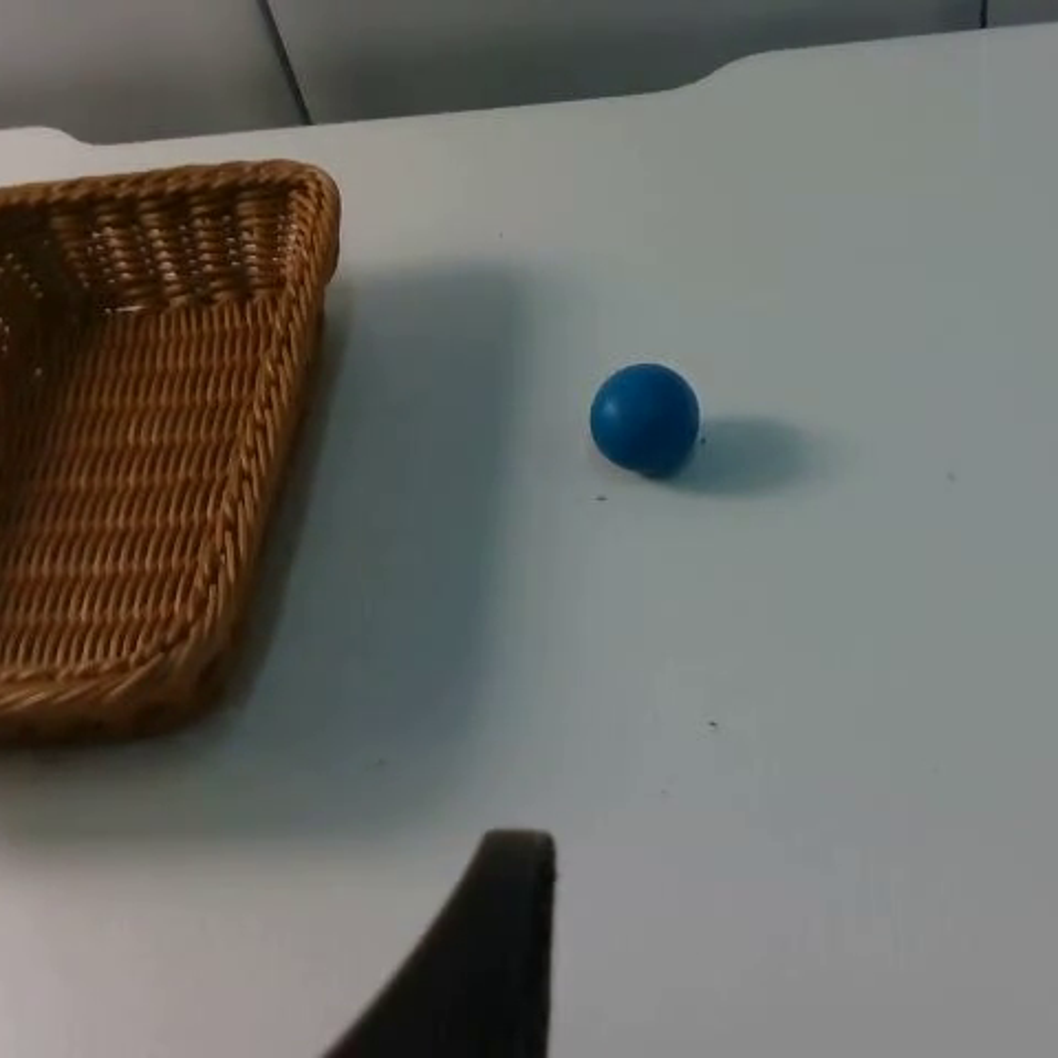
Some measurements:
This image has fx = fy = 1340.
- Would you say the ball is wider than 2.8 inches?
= no
